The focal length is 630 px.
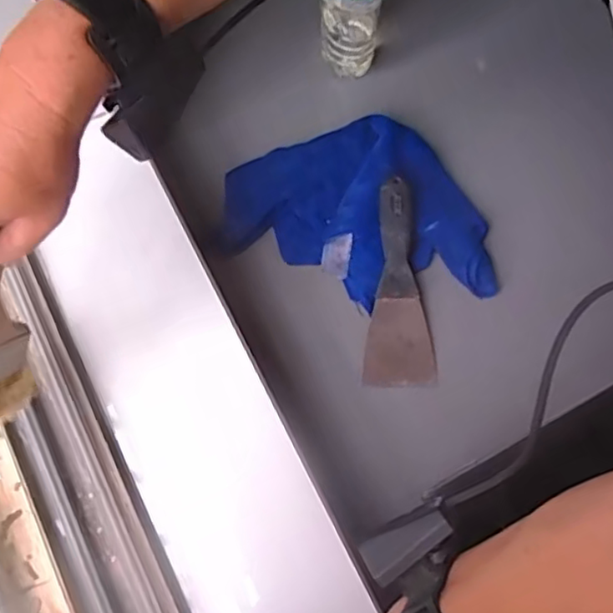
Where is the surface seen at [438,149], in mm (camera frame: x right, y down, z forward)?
(169, -201, 796)

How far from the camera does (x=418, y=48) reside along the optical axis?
0.730m

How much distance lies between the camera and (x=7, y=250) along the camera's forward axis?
1.216 ft

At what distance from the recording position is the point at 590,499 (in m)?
0.325

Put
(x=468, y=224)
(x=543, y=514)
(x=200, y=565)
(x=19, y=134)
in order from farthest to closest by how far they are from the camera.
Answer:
(x=468, y=224) → (x=200, y=565) → (x=543, y=514) → (x=19, y=134)

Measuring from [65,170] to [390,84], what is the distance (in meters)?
0.508

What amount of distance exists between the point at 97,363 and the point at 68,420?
0.055 metres

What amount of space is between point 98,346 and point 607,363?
0.496 meters

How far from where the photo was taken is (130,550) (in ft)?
1.626

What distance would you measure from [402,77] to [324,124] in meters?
0.110

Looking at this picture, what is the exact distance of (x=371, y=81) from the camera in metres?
0.740

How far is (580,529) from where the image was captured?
314 mm

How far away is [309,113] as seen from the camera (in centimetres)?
74.1

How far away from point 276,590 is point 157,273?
12.12 inches

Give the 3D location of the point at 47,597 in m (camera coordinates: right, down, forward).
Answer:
(-0.206, 0.231, 0.503)

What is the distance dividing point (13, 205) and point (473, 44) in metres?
0.601

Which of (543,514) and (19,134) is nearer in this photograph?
(19,134)

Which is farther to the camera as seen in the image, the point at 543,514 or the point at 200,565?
the point at 200,565

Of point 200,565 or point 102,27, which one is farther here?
point 200,565

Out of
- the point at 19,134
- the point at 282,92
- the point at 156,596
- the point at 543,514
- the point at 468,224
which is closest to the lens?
the point at 19,134

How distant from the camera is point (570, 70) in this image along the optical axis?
30.13 inches

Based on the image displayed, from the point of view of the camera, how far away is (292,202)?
0.651 meters

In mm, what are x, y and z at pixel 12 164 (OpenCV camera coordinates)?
(-151, -73, 324)
